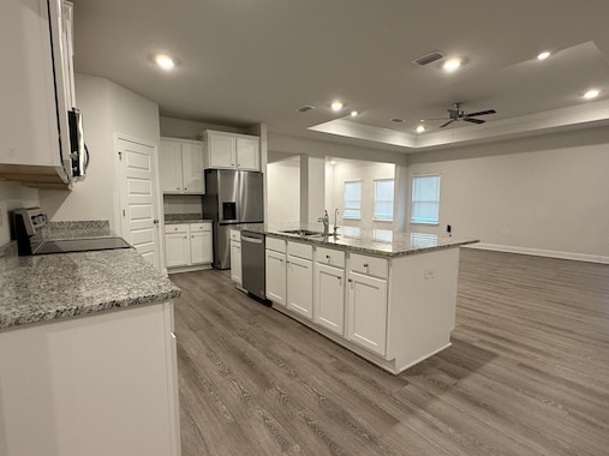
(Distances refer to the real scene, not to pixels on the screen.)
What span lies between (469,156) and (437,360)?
6.91m

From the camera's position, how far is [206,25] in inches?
100

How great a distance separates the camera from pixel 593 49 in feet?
11.2

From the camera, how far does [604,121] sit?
18.1 feet

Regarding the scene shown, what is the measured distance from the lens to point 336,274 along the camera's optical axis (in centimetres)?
266

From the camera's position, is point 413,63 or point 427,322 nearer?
point 427,322

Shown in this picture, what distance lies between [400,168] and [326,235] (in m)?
7.01

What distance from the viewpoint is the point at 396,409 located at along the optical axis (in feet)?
6.23

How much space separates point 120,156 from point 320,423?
376cm

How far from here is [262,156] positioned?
233 inches

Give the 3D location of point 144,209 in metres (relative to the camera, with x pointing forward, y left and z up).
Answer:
(4.32, 2.19, 0.25)

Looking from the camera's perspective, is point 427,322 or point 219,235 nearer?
point 427,322

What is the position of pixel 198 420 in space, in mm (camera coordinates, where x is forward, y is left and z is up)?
(1795, 611, -1113)

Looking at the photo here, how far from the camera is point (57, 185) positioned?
2629mm

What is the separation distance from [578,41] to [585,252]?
5213 mm

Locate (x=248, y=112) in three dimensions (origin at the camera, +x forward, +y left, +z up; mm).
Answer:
(5051, 902, 1835)

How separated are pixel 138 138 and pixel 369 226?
7.72 metres

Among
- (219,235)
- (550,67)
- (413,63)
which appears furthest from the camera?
(219,235)

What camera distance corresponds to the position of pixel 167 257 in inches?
204

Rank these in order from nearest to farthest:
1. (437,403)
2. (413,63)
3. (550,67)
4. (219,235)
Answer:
(437,403) < (413,63) < (550,67) < (219,235)

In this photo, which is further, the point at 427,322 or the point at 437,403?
the point at 427,322

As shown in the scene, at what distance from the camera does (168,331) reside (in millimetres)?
1228

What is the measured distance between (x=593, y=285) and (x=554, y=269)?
1.04 m
